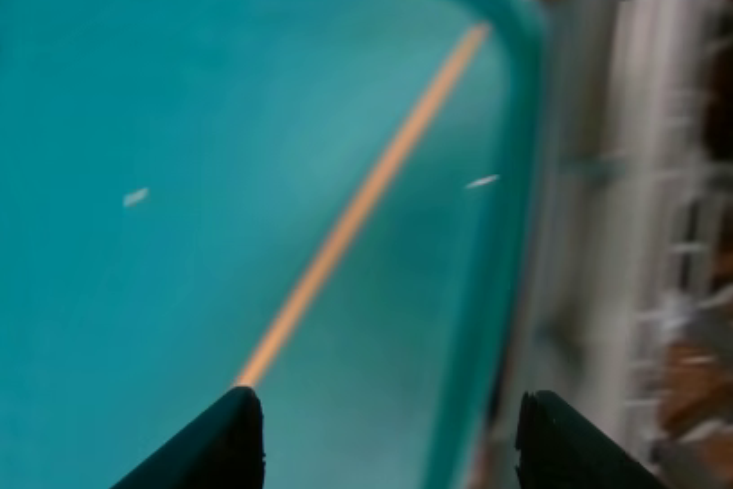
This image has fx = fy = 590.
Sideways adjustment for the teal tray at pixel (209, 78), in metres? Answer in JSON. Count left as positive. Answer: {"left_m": 0.071}
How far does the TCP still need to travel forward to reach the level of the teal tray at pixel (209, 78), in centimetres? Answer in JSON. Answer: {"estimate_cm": 15.3}
